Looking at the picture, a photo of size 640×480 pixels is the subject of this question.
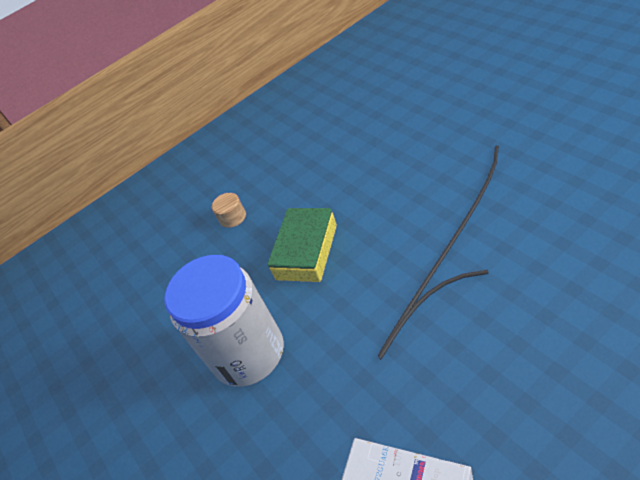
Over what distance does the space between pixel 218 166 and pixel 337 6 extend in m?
0.39

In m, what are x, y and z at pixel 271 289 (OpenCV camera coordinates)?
(-0.057, 0.059, 0.677)

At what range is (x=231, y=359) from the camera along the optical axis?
554mm

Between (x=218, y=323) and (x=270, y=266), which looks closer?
(x=218, y=323)

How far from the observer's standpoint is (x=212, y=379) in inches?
24.26

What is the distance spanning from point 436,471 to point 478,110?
1.940ft

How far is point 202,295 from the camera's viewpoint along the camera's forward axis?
52.6 centimetres

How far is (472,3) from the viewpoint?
0.98m

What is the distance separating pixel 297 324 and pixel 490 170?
0.30 m

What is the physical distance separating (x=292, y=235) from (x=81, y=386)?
297mm

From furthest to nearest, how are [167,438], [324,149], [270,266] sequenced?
[324,149] → [270,266] → [167,438]

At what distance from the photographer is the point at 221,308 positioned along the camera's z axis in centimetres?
51.1

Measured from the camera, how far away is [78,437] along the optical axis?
611 mm

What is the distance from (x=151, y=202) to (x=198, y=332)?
37.6 centimetres

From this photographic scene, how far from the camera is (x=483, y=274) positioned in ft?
2.01

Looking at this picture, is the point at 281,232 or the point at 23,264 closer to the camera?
the point at 281,232

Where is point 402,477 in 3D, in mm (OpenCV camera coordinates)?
(45, 130, 314)

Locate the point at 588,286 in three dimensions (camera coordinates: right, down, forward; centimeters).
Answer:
(27.0, 4.7, 57.6)

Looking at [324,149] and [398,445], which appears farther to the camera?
[324,149]

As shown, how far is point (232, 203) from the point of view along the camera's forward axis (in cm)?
74.8

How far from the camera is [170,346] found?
0.66 m

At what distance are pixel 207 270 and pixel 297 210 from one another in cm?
19.2

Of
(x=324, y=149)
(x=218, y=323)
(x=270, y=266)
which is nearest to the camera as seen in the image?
(x=218, y=323)
